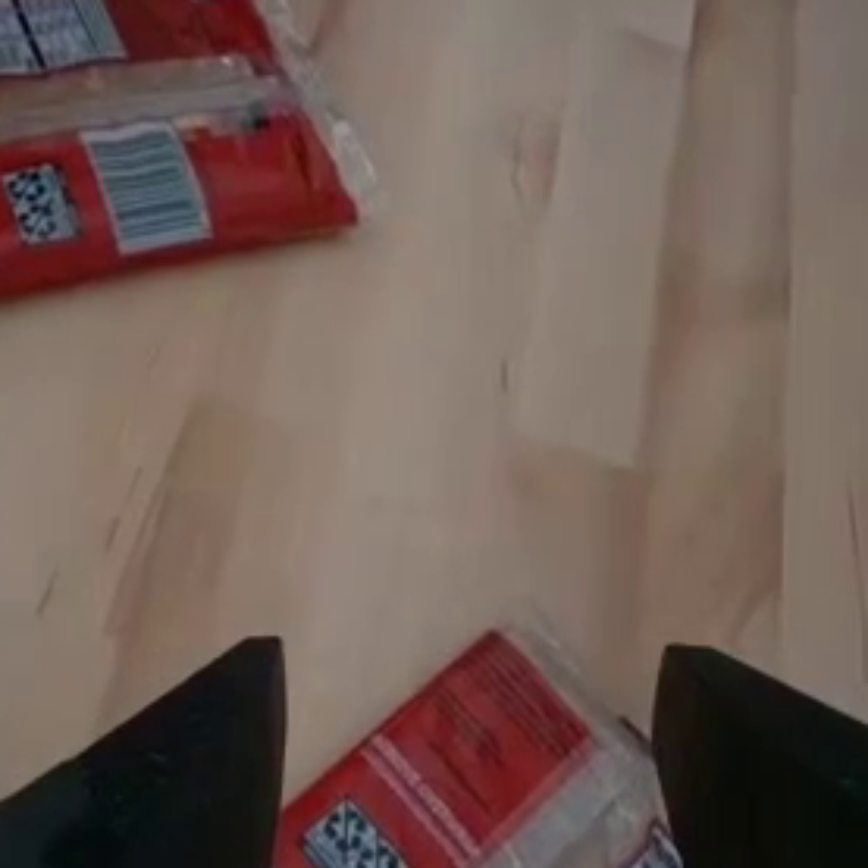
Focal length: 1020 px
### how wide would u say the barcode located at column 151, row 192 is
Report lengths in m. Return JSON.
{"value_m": 0.027}

